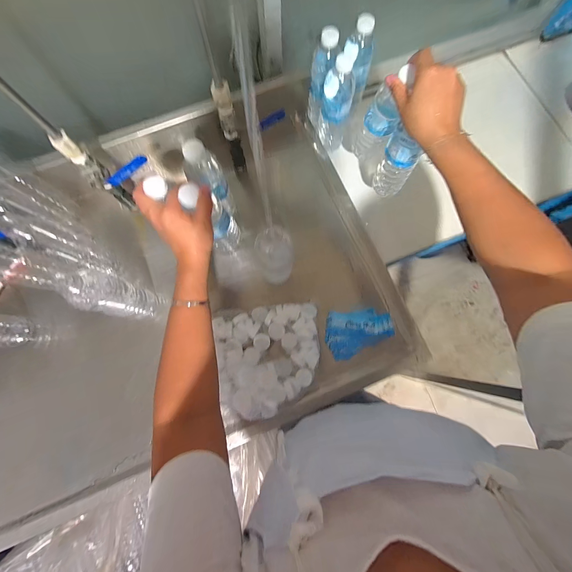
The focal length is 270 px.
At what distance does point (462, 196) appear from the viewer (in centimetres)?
34.9

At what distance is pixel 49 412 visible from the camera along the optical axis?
65.3 centimetres

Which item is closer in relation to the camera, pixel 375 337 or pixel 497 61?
pixel 375 337

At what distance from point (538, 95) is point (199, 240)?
36.87 inches

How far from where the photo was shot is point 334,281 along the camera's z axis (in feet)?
1.89

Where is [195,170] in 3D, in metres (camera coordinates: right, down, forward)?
(-0.139, -0.177, 0.413)

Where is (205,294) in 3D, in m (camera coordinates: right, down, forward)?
(-0.119, 0.013, 0.400)

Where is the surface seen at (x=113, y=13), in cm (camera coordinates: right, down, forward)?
(-37.6, -59.2, 58.8)

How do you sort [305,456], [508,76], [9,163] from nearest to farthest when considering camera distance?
[305,456] < [9,163] < [508,76]

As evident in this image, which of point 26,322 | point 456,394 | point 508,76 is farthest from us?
point 456,394

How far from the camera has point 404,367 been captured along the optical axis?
53.3 cm

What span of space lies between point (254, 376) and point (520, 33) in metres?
1.12

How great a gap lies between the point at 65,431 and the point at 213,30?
3.131 ft

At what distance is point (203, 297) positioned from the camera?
39.6 cm

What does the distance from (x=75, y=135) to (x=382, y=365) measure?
0.75 metres

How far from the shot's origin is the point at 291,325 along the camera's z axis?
524mm

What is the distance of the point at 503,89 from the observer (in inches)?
29.08

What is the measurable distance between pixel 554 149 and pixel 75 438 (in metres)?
1.40

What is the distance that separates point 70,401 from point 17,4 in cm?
79.0

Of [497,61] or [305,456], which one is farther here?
[497,61]

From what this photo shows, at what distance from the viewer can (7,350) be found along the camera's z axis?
0.56 metres

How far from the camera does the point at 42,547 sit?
61.2cm

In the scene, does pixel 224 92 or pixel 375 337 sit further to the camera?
pixel 375 337
